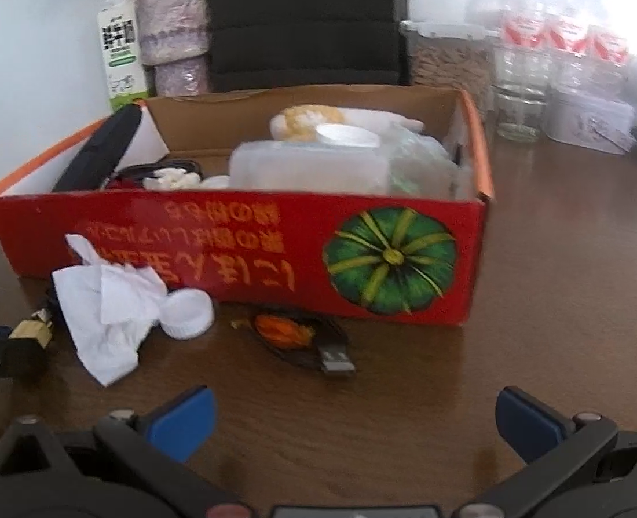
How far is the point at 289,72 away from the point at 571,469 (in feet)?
1.825

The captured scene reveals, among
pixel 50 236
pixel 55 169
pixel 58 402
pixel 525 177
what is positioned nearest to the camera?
pixel 58 402

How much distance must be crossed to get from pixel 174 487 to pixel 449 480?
4.56 inches

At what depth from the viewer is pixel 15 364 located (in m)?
0.170

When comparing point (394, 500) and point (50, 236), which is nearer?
point (394, 500)

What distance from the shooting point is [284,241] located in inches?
7.77

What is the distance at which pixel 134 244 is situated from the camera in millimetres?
223

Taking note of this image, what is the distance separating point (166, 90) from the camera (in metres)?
0.605

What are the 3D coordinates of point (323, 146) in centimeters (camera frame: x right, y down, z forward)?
(0.2, -6.3, 23.5)

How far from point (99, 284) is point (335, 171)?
0.133 meters

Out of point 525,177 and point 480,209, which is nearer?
point 480,209

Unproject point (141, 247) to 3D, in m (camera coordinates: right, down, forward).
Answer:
(-0.098, -0.007, 0.223)

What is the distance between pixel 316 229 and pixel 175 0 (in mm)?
521

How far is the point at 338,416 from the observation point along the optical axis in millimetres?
170

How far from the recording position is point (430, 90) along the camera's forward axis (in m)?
0.350

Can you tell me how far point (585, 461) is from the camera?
63mm

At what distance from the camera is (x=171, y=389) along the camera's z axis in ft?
0.616

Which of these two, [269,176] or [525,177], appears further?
[525,177]

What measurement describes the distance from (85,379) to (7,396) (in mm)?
55

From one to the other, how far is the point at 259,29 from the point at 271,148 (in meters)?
0.381

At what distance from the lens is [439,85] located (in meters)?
0.488

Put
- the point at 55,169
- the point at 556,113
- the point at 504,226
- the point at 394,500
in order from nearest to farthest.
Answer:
the point at 394,500
the point at 504,226
the point at 55,169
the point at 556,113

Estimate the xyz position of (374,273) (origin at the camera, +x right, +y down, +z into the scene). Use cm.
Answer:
(2.6, 0.6, 19.6)
